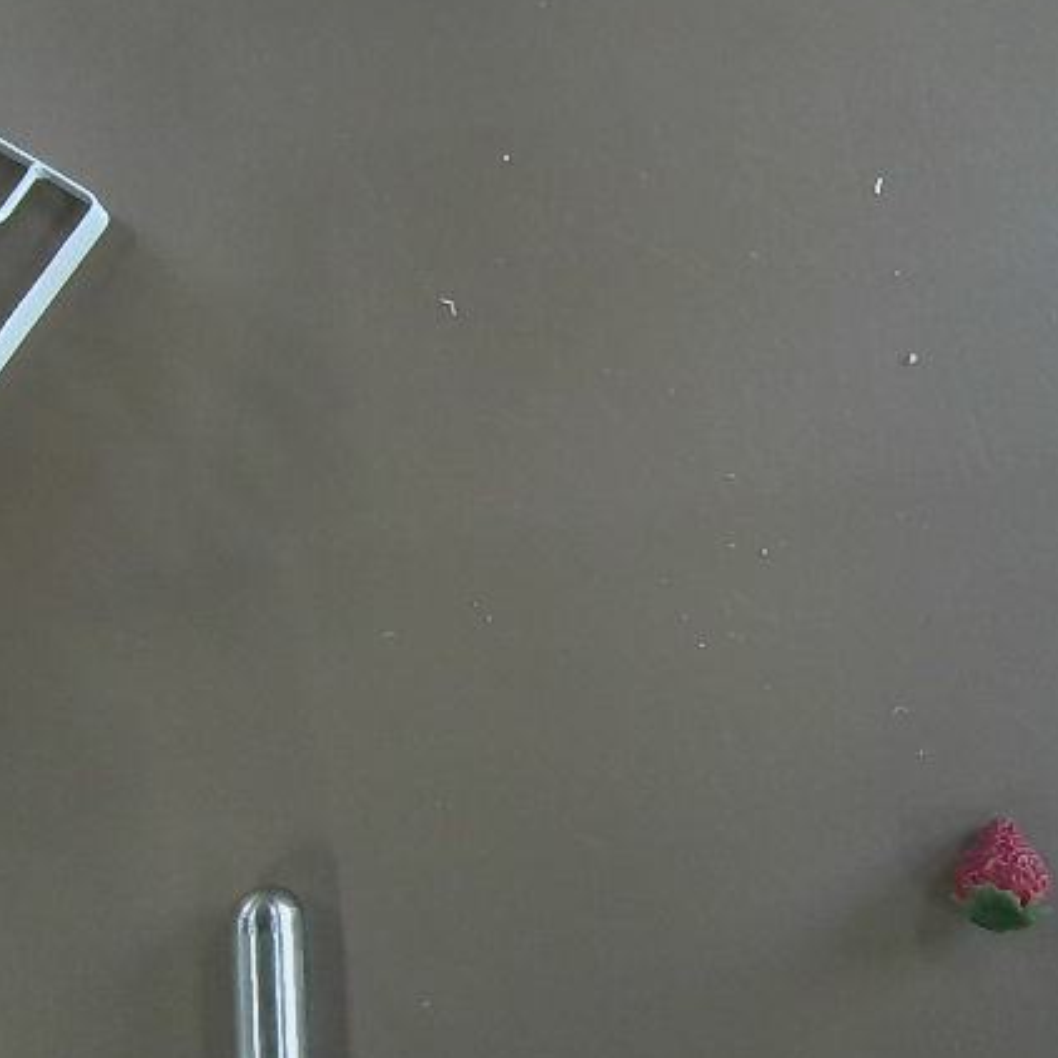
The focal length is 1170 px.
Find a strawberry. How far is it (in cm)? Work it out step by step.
Position in the image: (1004, 878)
Opposite edges: (970, 913), (1033, 850)
Apparent size = √((1033 − 970)² + (913 − 850)²) = 89 px
Actual size ≈ 3.1 cm
Distance = focal length × actual size ÷ apparent size = 1170 × 3.1 ÷ 89 = 40.8 cm
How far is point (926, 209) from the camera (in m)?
0.460
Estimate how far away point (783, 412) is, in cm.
44.0
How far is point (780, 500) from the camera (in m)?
0.434
